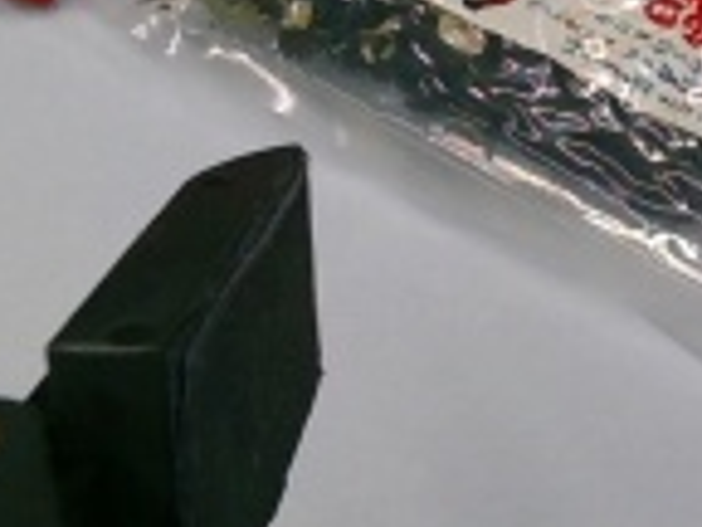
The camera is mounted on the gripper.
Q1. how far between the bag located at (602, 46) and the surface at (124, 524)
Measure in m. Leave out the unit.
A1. 0.224

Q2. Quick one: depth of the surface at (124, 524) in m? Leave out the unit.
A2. 0.074

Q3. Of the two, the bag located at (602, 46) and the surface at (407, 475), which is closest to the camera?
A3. surface at (407, 475)

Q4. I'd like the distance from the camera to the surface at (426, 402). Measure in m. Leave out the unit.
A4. 0.238

